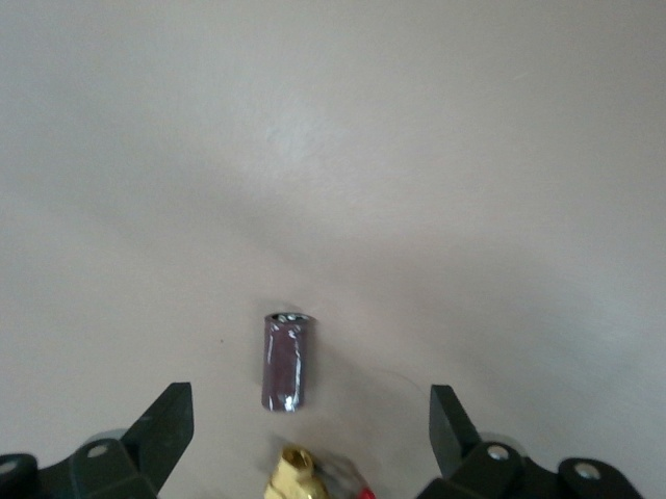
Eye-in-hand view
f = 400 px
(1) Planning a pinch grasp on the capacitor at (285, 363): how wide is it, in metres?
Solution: 0.028 m
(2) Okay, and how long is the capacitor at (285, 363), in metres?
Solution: 0.066 m
